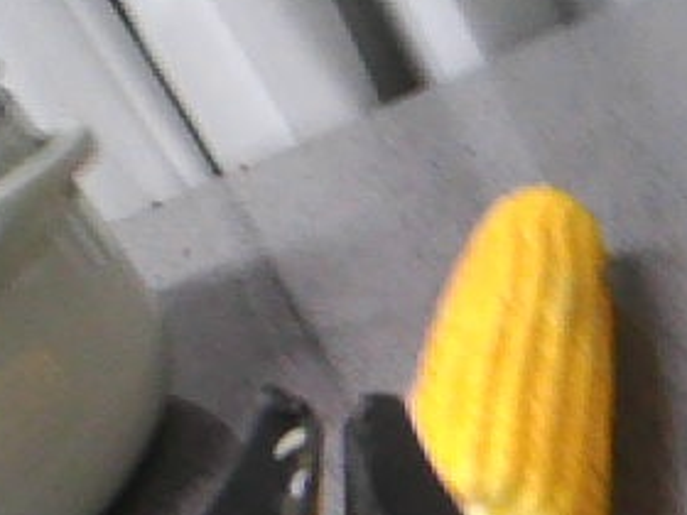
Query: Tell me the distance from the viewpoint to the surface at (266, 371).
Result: Its depth is about 467 mm.
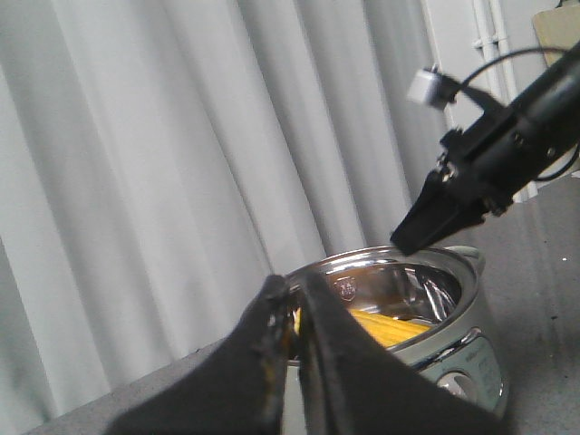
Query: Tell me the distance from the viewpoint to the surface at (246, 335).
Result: Its depth is about 79 mm.
